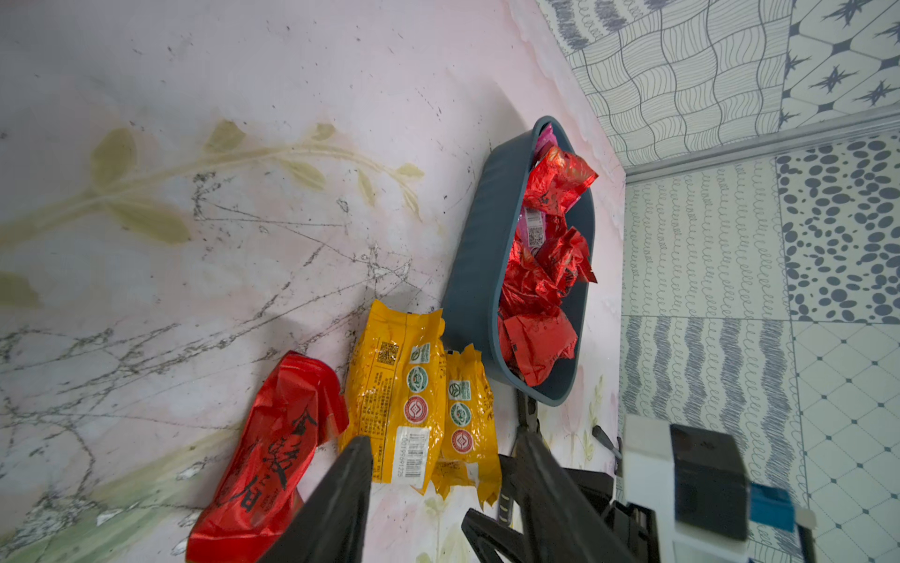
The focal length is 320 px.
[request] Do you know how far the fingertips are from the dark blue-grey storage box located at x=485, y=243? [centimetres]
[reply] 18.7
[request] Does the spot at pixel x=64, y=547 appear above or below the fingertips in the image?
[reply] below
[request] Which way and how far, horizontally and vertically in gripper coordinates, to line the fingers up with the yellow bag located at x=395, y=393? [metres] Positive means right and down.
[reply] [-0.031, 0.063]
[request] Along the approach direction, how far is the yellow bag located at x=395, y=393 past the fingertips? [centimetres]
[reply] 8.2
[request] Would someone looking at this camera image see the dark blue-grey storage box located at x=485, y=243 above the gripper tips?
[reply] yes
